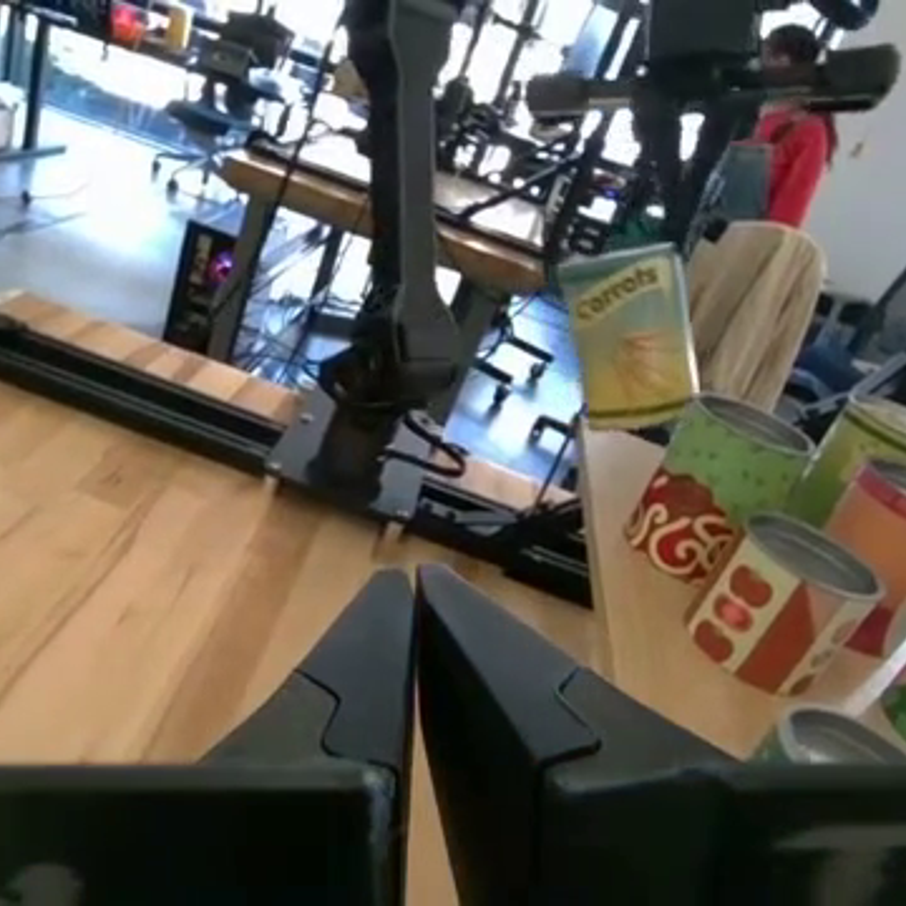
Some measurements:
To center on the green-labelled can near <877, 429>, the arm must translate right.
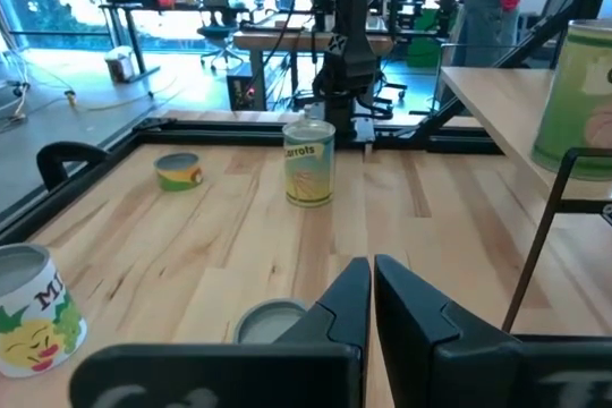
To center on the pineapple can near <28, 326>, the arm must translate left.
